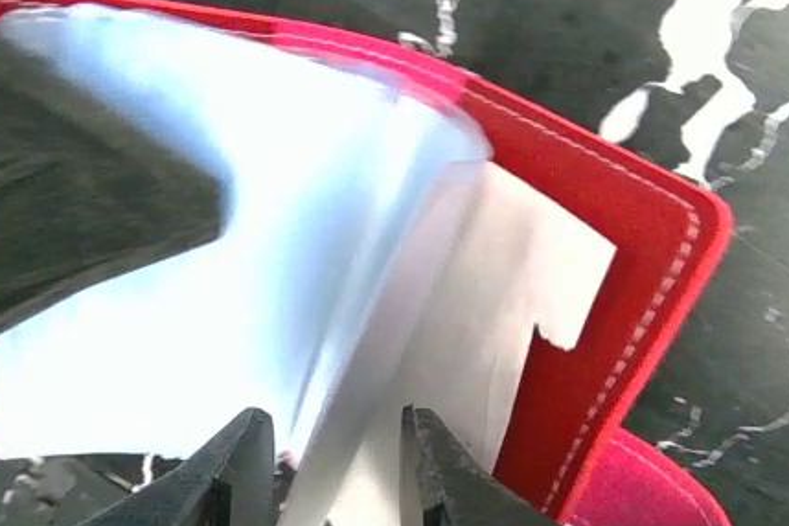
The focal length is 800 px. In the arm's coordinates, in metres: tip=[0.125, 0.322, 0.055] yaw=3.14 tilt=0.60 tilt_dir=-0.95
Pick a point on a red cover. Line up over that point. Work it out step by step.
Red cover: at (661, 217)
Where the gripper would land: (347, 407)
Gap right in the picture ≈ 0.053 m
Gap up in the picture ≈ 0.043 m
Picture right, in the arm's axes = (cos(yaw), sin(yaw)) = (cos(3.14), sin(3.14)) = (-1.000, 0.002)
Picture up, in the arm's axes = (-sin(yaw), cos(yaw)) = (-0.002, -1.000)
Move = gap right × picture right + gap up × picture up = 0.053 × (-1.000, 0.002) + 0.043 × (-0.002, -1.000) = (-0.053, -0.043) m
Target = tip + move = (0.125, 0.322) + (-0.053, -0.043) = (0.072, 0.279) m
Distance to move = √((-0.053)² + (-0.043)²) = 0.068 m
Lined up to begin with (within 0.02 m)? 0.068 ≥ 0.02, so no
